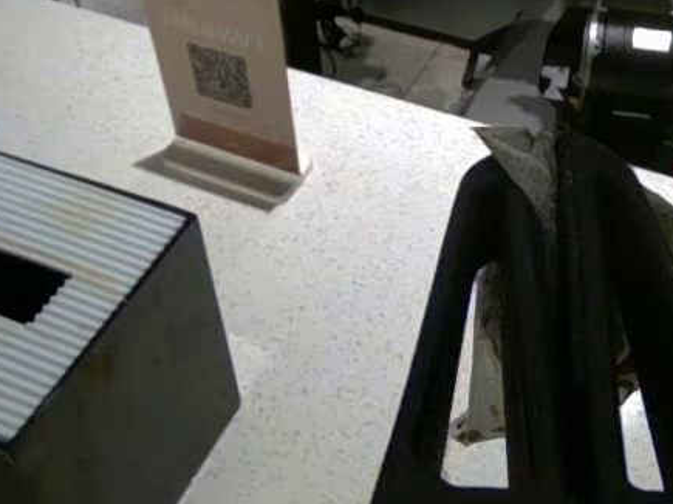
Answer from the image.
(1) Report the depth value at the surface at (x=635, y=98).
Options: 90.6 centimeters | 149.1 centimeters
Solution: 149.1 centimeters
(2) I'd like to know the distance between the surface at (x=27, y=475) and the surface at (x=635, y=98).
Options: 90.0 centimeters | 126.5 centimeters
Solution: 126.5 centimeters
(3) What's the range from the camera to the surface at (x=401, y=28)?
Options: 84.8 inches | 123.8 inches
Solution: 84.8 inches
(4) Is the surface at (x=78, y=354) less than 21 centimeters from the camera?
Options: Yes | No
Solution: No
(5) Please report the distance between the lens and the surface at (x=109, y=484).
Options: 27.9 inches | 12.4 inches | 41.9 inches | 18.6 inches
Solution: 18.6 inches
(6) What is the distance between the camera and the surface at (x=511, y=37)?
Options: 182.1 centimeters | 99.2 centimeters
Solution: 182.1 centimeters
